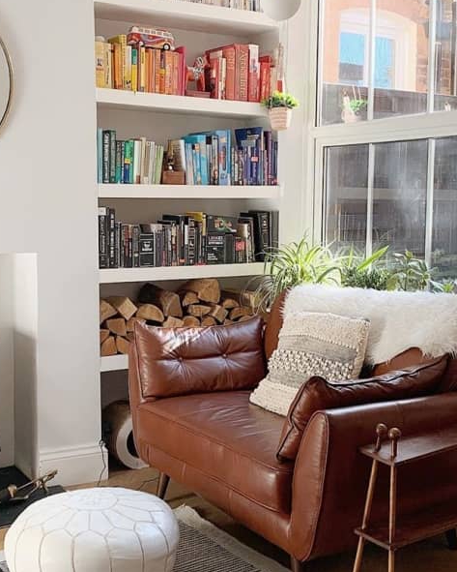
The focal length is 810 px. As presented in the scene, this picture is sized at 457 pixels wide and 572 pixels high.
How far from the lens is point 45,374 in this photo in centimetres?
358

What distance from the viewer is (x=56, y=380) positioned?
142 inches

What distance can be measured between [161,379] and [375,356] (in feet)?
2.82

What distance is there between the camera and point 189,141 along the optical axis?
4073 mm

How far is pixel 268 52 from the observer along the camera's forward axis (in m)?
4.32

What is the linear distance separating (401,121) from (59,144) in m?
1.52

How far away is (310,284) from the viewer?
143 inches

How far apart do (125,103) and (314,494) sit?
6.95 feet

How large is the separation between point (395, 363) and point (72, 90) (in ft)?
5.92

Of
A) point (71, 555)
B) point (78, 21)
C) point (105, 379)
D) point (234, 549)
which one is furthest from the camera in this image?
point (105, 379)

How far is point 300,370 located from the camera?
3.13m

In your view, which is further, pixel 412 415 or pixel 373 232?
pixel 373 232

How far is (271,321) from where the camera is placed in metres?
3.58

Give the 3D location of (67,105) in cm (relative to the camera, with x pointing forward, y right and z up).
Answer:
(352, -71, 79)

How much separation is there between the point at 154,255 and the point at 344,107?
1.18m

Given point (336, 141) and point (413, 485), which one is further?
point (336, 141)

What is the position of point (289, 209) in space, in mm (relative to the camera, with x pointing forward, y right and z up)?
(4234, 317, 399)

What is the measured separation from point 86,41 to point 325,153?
132cm

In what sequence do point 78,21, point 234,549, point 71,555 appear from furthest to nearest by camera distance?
point 78,21, point 234,549, point 71,555

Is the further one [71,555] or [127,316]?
[127,316]

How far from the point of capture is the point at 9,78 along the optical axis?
10.9 feet

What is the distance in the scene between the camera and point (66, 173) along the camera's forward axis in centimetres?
355

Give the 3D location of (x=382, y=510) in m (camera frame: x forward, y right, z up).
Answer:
(2.56, 0.48, -0.70)
